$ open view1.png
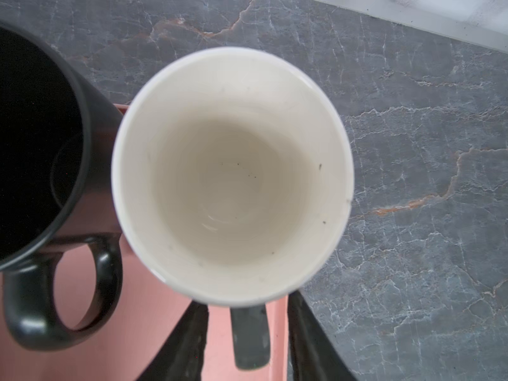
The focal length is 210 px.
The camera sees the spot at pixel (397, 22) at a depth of eight inches.
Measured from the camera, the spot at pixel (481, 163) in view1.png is nine inches away.
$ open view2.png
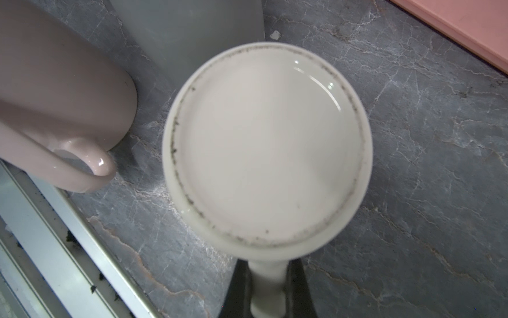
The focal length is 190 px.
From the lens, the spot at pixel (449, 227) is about five inches away.
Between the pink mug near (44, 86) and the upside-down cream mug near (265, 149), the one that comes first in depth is the upside-down cream mug.
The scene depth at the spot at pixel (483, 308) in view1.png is eight inches.
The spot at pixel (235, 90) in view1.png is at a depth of three inches.
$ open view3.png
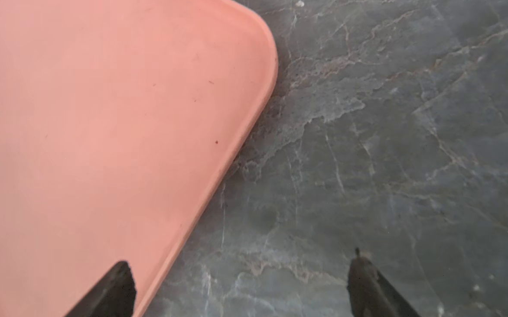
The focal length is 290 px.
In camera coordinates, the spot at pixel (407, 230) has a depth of five inches.
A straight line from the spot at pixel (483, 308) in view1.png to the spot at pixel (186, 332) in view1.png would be eleven inches long.
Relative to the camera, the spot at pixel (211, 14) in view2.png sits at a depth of three inches.
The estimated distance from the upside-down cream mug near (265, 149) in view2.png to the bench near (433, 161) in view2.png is six inches.
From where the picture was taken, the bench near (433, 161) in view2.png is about six inches away.
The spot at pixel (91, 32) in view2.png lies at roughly seven inches from the camera.
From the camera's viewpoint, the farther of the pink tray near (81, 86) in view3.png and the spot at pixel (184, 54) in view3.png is the pink tray near (81, 86) in view3.png.
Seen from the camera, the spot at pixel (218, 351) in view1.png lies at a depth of six inches.
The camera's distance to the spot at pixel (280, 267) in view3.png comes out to six inches.
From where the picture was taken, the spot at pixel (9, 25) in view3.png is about ten inches away.
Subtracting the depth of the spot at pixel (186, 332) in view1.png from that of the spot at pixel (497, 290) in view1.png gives five inches.
